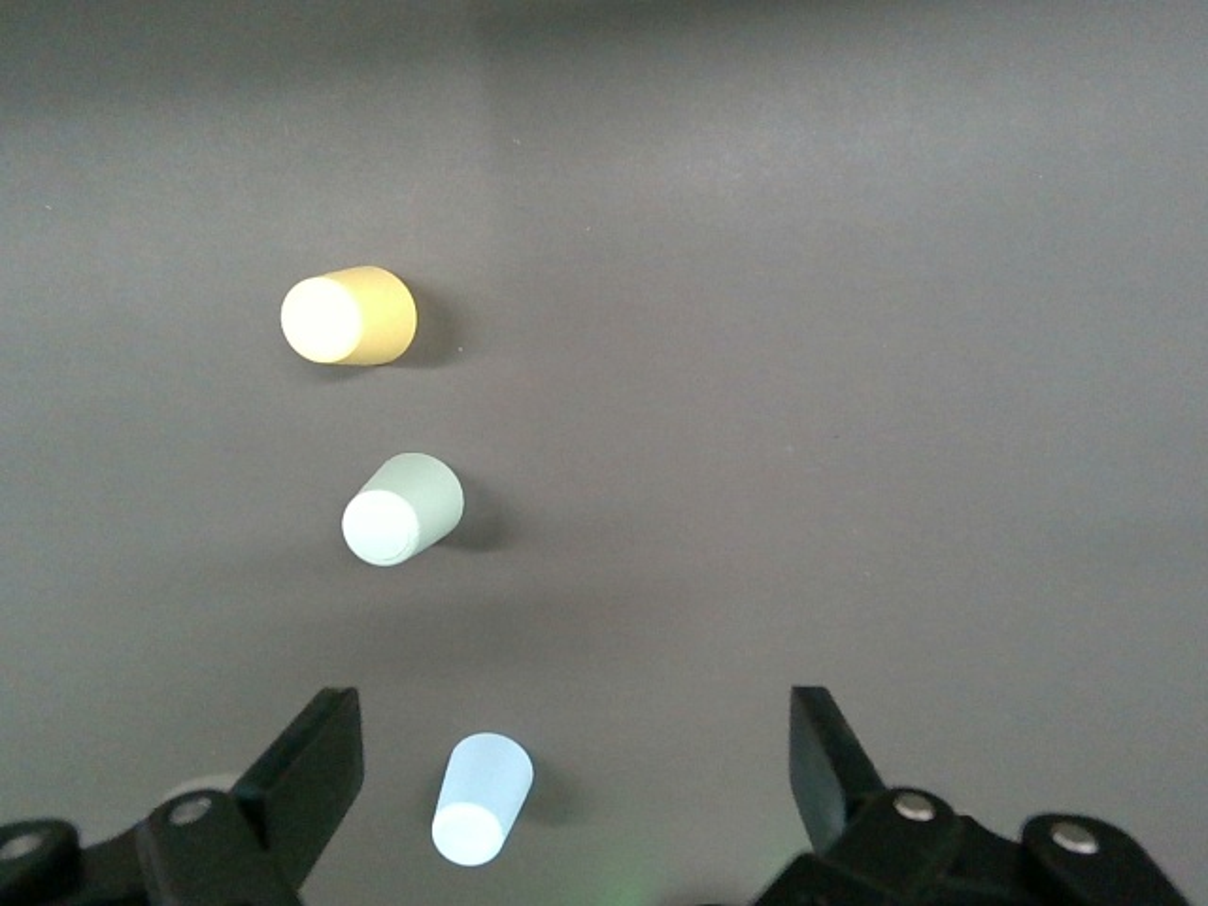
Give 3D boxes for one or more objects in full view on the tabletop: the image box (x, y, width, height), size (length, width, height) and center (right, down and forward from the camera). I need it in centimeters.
- yellow cylinder: [281, 266, 136, 100], [6.7, 6.7, 8.4], [-17.7, -10.1, 52.6] cm
- pale green cylinder: [342, 453, 122, 113], [6.4, 6.3, 9.1], [-14.8, 3.7, 55.2] cm
- light blue cylinder: [432, 732, 102, 134], [6.5, 5.9, 9.1], [-9.8, 27.9, 60.3] cm

